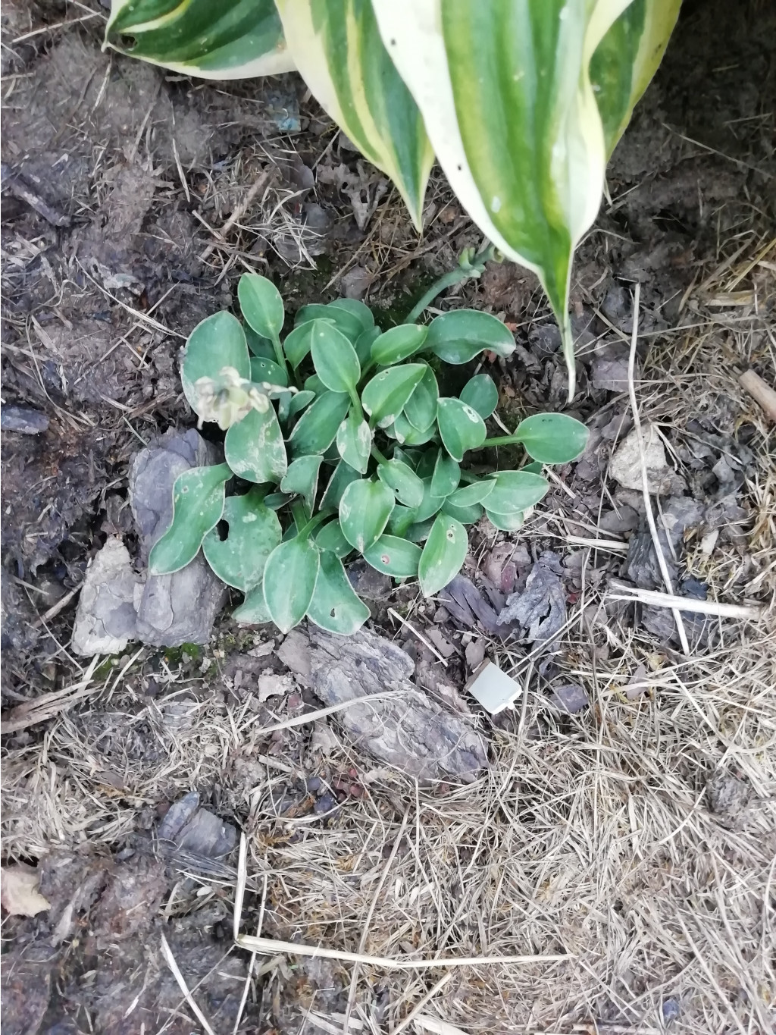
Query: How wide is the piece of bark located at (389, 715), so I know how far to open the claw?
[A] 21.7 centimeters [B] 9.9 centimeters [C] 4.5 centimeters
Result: [C]
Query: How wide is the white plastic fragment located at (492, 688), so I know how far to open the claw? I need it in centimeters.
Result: 1.9 centimeters
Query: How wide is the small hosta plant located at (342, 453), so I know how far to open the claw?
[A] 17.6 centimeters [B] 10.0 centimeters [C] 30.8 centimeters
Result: [A]
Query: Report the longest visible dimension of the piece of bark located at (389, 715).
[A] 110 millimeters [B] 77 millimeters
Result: [A]
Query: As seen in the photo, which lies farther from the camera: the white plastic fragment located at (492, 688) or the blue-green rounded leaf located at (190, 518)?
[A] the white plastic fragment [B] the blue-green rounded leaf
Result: [A]
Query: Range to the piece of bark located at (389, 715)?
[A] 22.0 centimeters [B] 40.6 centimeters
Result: [B]
